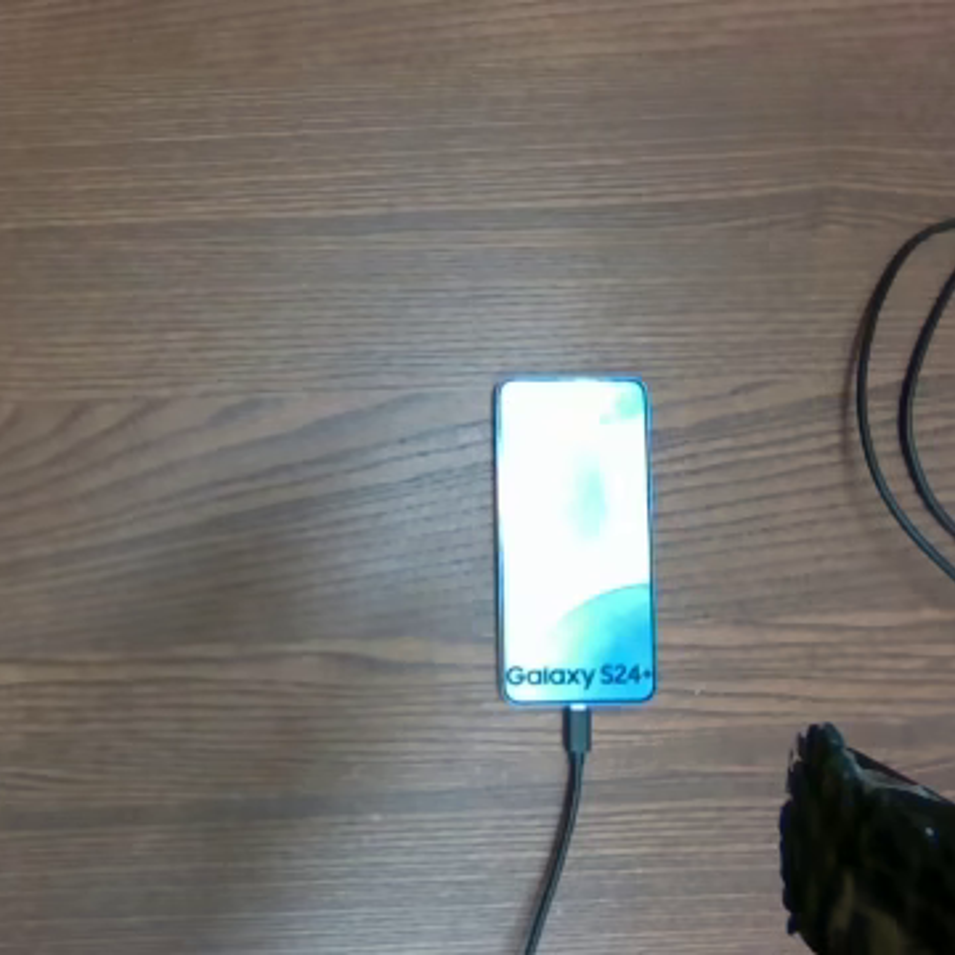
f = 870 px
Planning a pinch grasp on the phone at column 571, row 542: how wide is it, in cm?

7.5 cm

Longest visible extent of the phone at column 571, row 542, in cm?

15.6 cm

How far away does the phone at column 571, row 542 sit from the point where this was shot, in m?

0.415 m

